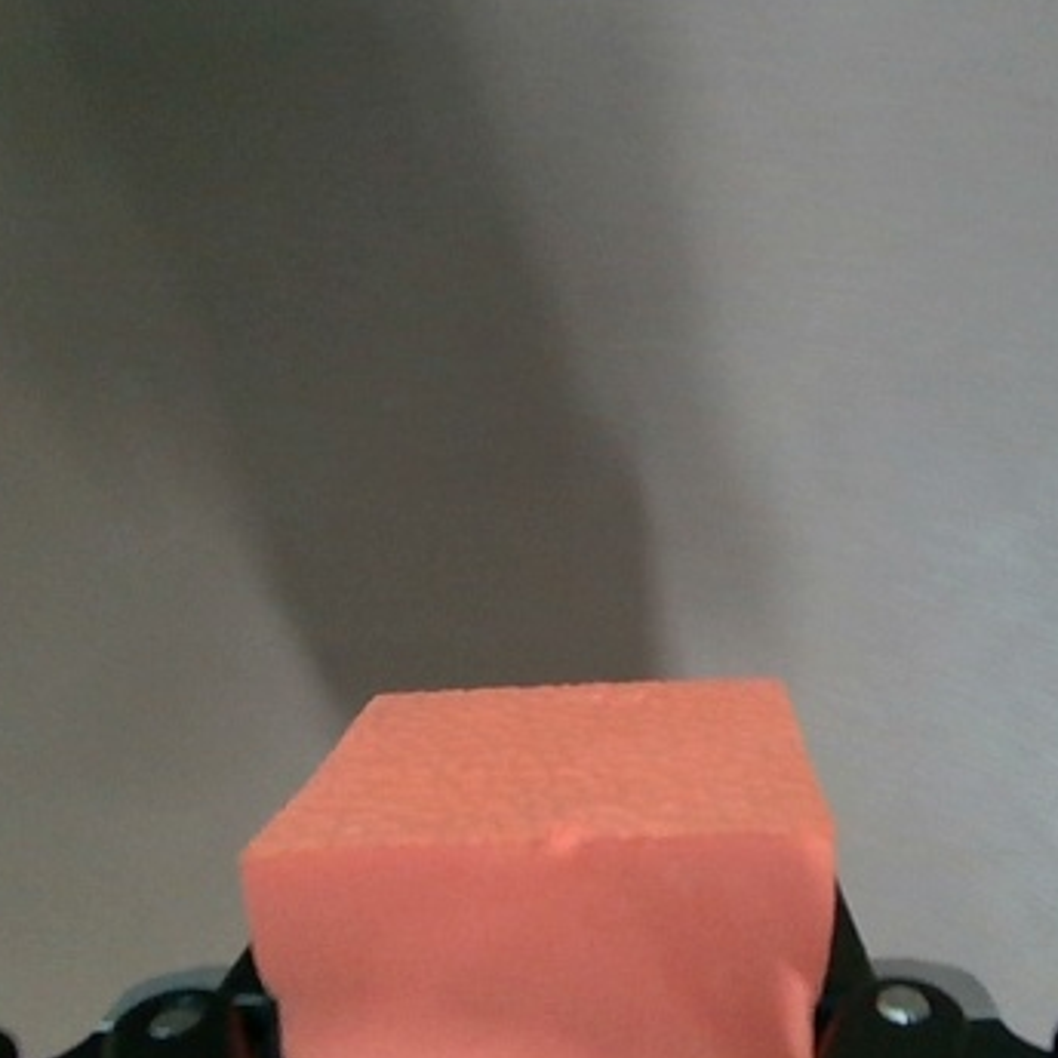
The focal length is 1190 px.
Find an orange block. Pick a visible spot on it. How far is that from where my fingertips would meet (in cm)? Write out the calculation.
Where the fingertips would meet: pixel (572, 893), depth ≈ 16.4 cm
Orange block: pixel (542, 902), depth ≈ 11.2 cm
Forward = object depth − fingertip depth = 11.2 − 16.4 = -5.2 cm
Right of the fingertips ≈ 0.1 cm
Down from the fingertips ≈ -1.8 cm
Total distance = √(forward² + right² + down²) = √((-5.2)² + 0.1² + (-1.8)²) = 5.5 cm
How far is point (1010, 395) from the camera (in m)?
0.22
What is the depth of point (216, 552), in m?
0.24
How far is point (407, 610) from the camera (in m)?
0.24
